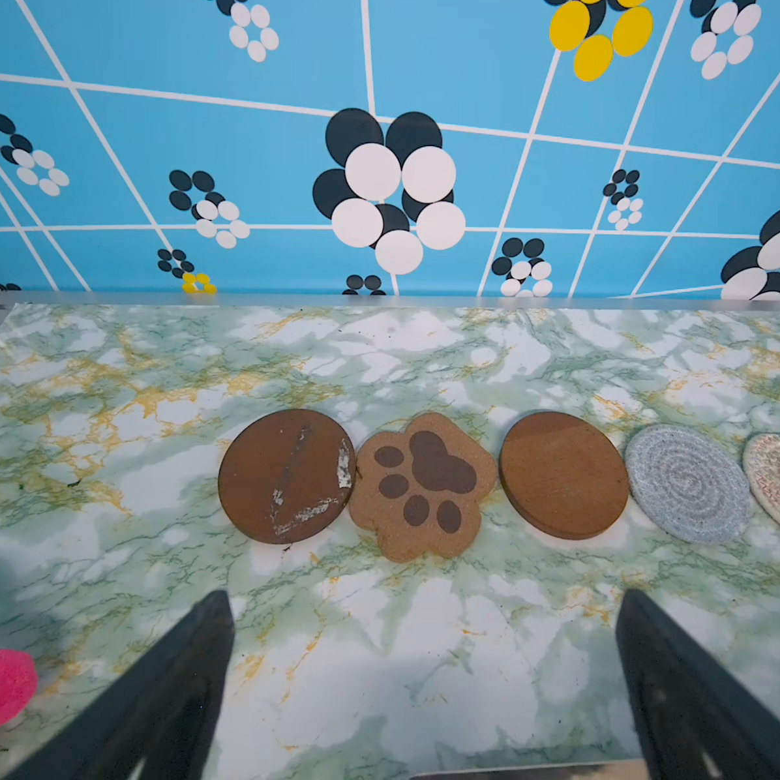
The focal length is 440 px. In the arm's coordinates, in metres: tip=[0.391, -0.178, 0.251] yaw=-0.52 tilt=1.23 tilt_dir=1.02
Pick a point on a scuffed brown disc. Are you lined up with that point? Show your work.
Scuffed brown disc: at (288, 463)
Where the gripper would land, going straight down: (381, 738)
Error right in the image ≈ -0.088 m
Error up in the image ≈ 0.170 m
Image right, in the arm's axes = (cos(yaw), sin(yaw)) = (cos(-0.52), sin(-0.52)) = (0.868, -0.497)
Image up, in the arm's axes = (-sin(yaw), cos(yaw)) = (0.497, 0.868)
Move = error right × image right + error up × image up = -0.088 × (0.868, -0.497) + 0.170 × (0.497, 0.868) = (0.008, 0.191) m
New position = tip + move = (0.391, -0.178) + (0.008, 0.191) = (0.399, 0.013) m
Length of the move = √(0.008² + 0.191²) = 0.191 m
Lined up (within 0.02 m)? 0.191 ≥ 0.02, so no
